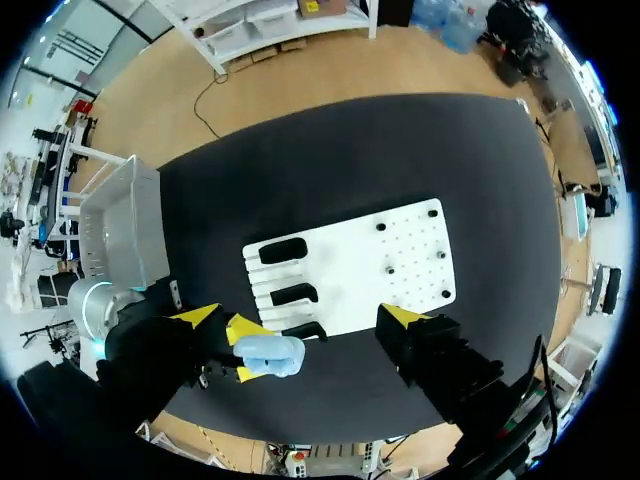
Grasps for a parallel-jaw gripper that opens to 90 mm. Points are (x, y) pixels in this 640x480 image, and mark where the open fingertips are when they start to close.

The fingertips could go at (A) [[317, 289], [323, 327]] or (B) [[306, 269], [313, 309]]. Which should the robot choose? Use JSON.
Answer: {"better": "B", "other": "finger_hits_object"}

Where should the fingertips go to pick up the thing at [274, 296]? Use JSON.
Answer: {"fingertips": [[292, 277], [300, 306]]}

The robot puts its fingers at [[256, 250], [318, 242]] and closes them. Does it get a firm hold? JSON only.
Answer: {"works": true}

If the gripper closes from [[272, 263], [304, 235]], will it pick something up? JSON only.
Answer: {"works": false, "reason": "finger_hits_object"}

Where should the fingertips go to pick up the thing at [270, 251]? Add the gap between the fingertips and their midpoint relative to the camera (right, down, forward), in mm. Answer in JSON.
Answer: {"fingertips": [[282, 233], [290, 267]], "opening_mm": 48, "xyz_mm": [-28, 23, 284]}

